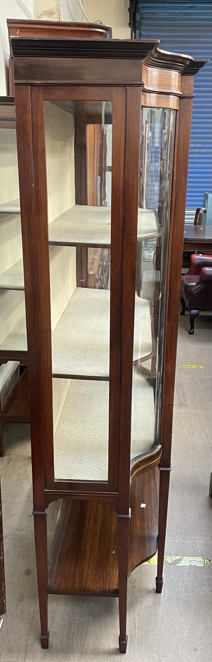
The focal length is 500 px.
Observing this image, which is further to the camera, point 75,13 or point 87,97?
point 75,13

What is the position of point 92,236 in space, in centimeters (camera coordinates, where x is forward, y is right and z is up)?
(123, -3, 23)

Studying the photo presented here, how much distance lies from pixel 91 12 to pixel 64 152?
5257 mm

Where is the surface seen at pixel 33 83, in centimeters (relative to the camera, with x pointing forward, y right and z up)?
(106, -16, 53)

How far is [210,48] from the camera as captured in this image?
569 centimetres

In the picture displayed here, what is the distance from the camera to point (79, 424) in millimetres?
1486

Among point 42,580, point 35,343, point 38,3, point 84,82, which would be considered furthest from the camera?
point 38,3

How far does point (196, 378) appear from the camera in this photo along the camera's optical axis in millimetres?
3637

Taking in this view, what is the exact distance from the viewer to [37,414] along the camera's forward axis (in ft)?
4.39

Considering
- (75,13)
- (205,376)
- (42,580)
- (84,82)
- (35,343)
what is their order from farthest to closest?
(75,13) → (205,376) → (42,580) → (35,343) → (84,82)

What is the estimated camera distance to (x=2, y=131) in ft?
7.68

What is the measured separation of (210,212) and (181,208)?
4.49 m

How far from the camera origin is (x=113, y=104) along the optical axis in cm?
108

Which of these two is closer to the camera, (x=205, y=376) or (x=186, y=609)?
(x=186, y=609)

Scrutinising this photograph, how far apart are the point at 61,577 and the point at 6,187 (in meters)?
1.86

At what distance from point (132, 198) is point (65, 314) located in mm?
480

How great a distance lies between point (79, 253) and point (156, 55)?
1.68 feet

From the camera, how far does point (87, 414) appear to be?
4.83ft

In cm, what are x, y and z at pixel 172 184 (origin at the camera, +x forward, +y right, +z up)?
(143, 19, 42)

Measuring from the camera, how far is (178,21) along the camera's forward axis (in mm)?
5590

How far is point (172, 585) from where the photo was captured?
73.2 inches

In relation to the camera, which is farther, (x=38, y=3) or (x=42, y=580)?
(x=38, y=3)

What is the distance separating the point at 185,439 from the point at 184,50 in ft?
15.7
